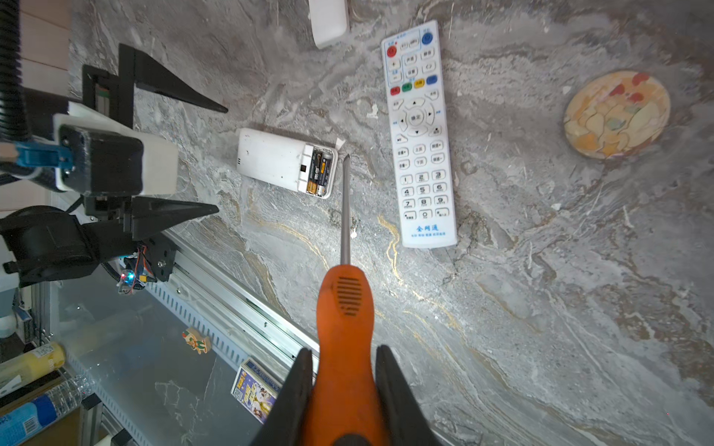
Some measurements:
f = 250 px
**Question:** What's the camera's distance to the screwdriver? (Unit: inches)
**Answer:** Looks like 2.6 inches.

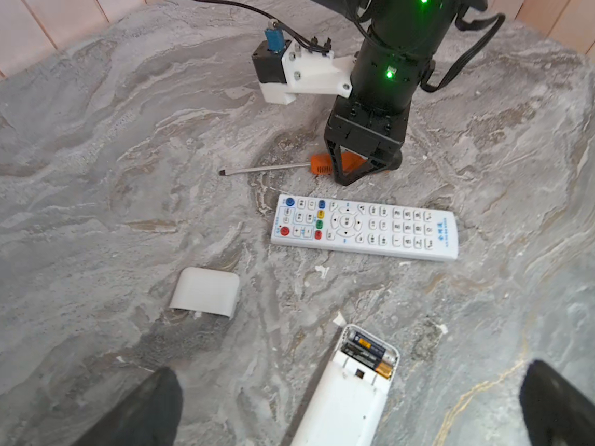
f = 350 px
**Question:** What's the camera's distance to the white remote at (313, 223)? (Unit: inches)
**Answer:** Looks like 13.6 inches.

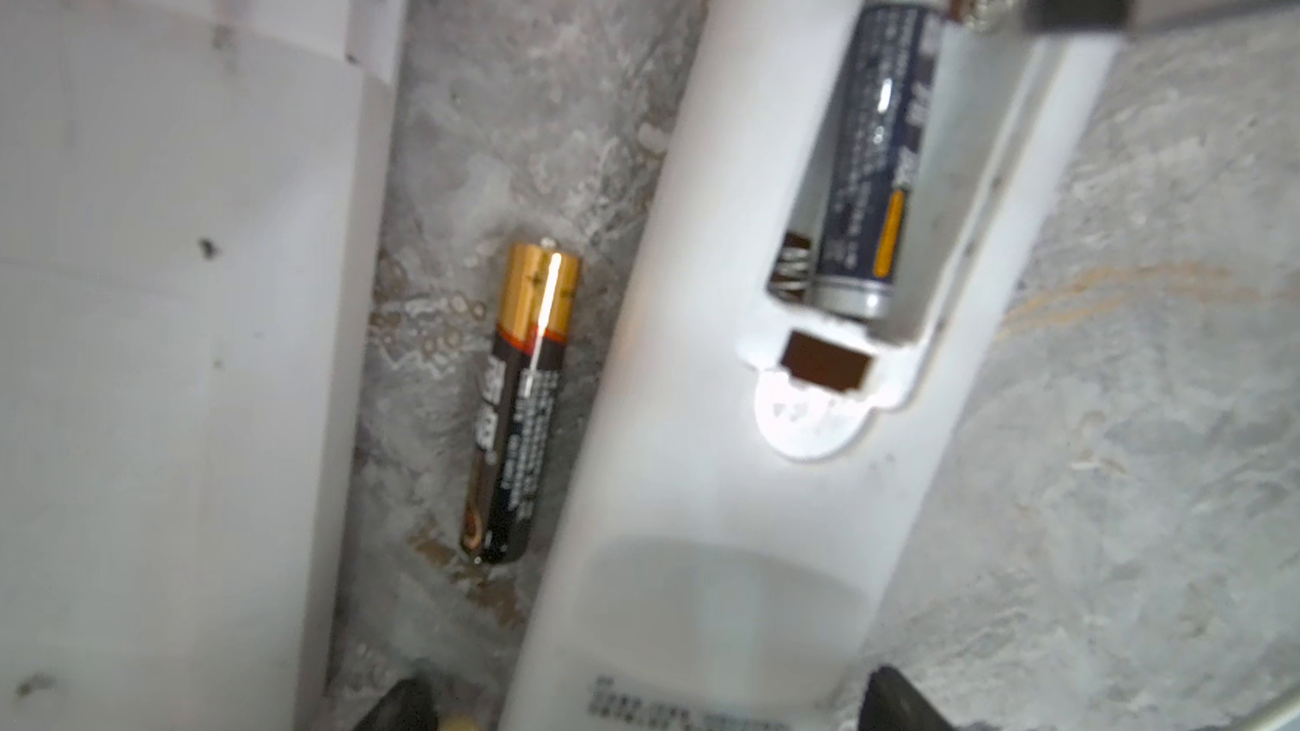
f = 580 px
**Question:** What's the camera's distance to the battery at (539, 286)? (Unit: inches)
**Answer:** Looks like 2.9 inches.

